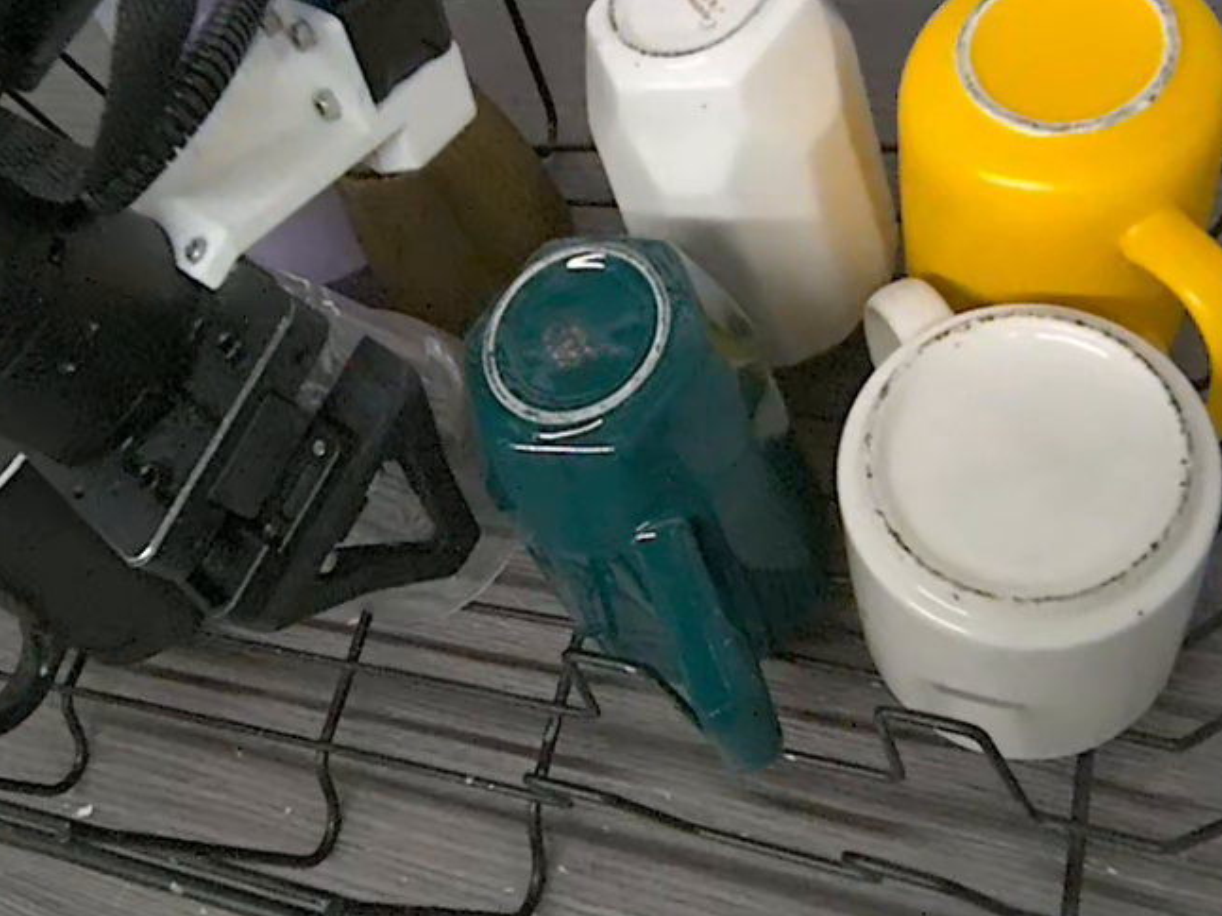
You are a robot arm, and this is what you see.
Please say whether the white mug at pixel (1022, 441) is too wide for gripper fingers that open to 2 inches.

Yes.

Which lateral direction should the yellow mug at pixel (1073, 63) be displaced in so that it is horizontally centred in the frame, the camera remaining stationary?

Left.

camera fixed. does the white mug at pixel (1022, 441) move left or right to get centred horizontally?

Left.

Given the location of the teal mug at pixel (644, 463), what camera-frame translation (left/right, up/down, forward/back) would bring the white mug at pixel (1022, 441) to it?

3 inches to the left, 0 inches down and 0 inches forward.

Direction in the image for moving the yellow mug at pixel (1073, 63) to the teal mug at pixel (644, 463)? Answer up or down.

Down.

